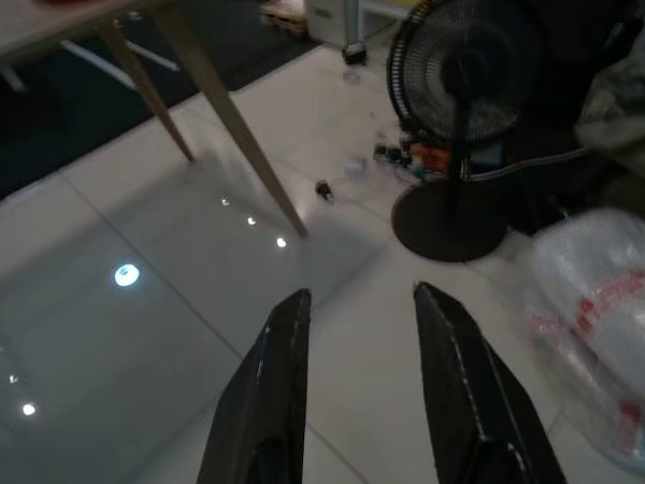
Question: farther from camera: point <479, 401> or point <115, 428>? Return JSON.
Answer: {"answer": "point <115, 428>"}

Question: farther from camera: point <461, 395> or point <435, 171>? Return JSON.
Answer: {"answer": "point <435, 171>"}

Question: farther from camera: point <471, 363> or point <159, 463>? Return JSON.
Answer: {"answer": "point <159, 463>"}

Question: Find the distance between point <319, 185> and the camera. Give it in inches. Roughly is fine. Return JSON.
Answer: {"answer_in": 52}

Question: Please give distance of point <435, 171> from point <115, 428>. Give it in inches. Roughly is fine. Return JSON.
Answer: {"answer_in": 41}

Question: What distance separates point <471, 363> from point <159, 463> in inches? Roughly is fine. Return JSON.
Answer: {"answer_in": 38}

